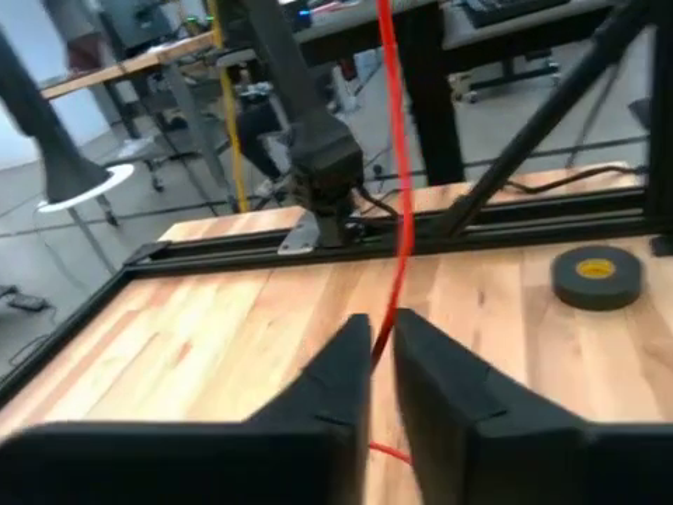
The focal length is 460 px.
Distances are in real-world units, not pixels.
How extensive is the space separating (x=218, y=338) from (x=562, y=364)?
36.1cm

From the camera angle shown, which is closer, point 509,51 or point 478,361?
point 478,361

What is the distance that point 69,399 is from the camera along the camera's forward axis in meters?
0.512

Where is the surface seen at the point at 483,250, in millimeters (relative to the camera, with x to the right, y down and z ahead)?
(169, -2, 521)

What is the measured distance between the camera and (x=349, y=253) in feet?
1.901

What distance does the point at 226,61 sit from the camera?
34.94 inches

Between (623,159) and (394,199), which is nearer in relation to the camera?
(394,199)

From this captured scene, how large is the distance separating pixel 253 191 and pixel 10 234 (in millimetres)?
2208

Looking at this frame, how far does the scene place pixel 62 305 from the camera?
2.413m

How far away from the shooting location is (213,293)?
617mm

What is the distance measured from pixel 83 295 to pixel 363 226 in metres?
2.330

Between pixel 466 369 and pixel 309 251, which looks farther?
pixel 309 251

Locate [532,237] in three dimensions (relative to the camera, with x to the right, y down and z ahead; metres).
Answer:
(0.216, -0.016, 0.498)

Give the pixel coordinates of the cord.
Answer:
[407, 201]

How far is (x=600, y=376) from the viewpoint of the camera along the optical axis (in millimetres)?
343

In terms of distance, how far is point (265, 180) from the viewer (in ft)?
9.866

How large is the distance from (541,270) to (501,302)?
0.062 m

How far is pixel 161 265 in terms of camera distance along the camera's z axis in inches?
27.69
